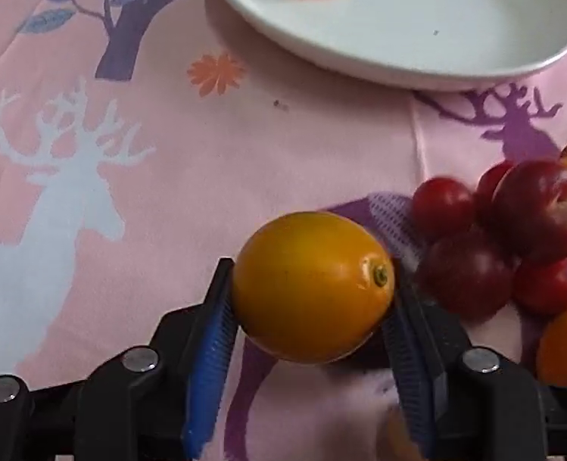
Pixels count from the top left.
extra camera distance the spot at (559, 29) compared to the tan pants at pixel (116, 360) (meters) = not visible
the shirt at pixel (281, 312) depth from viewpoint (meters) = not visible
the white plate at pixel (467, 38) depth estimate (meters) = 0.262
camera-nearest of the spot at (190, 124) and the spot at (294, 5) = spot at (190, 124)
the spot at (415, 324) depth from viewpoint (meters) = 0.094
the tablecloth at pixel (13, 54) depth (meters) = 0.251
